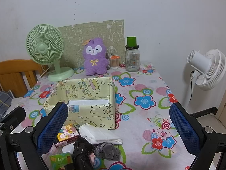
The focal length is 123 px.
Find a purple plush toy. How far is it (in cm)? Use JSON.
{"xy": [95, 59], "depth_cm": 65.8}
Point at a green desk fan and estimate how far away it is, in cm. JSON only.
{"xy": [47, 53], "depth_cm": 53.3}
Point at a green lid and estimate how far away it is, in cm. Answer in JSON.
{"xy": [131, 41], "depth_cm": 61.8}
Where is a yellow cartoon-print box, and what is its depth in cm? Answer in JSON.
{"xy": [89, 111], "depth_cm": 28.5}
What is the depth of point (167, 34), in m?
0.743
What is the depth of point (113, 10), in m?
0.678
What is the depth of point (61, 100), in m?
0.390
